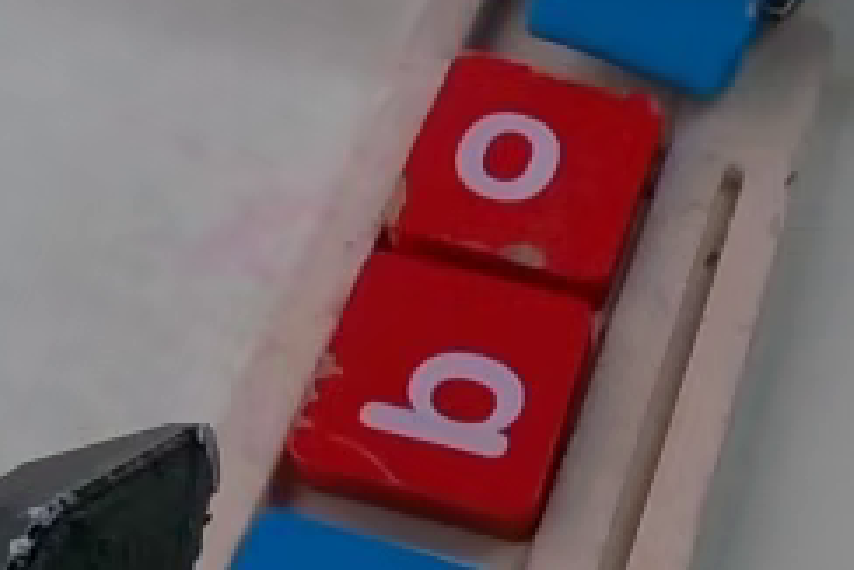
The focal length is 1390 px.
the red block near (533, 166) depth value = 0.188 meters
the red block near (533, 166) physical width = 0.032 meters
